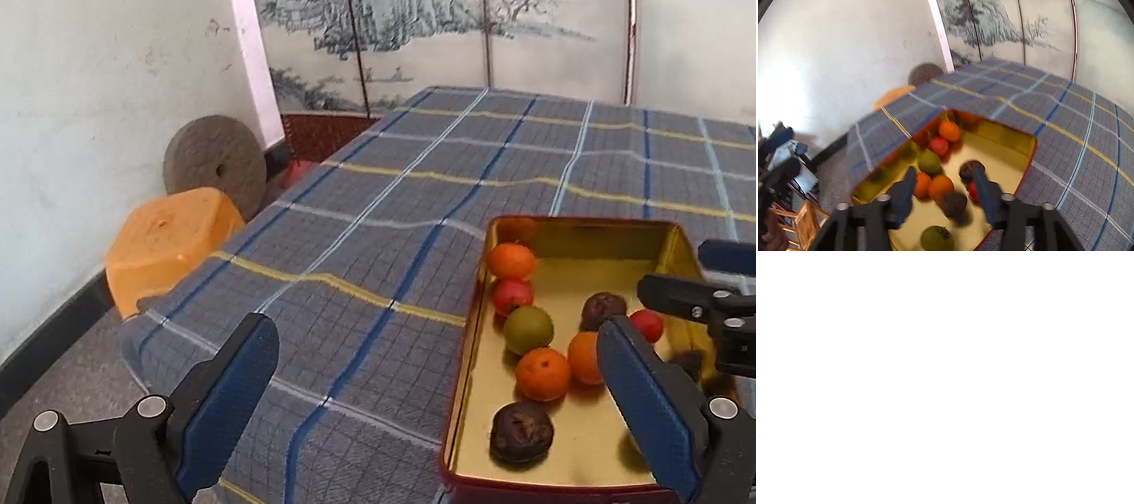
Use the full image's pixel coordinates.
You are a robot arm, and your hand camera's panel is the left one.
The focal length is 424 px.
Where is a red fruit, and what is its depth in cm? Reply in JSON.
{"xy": [512, 294], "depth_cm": 31.0}
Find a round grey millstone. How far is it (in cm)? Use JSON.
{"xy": [214, 167], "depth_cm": 149.2}
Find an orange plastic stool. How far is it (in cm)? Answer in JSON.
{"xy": [170, 249], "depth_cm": 70.5}
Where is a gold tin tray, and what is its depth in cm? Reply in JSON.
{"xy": [599, 249], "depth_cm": 36.0}
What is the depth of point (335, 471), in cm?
21.9
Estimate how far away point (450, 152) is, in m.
0.585
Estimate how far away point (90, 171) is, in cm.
109.7
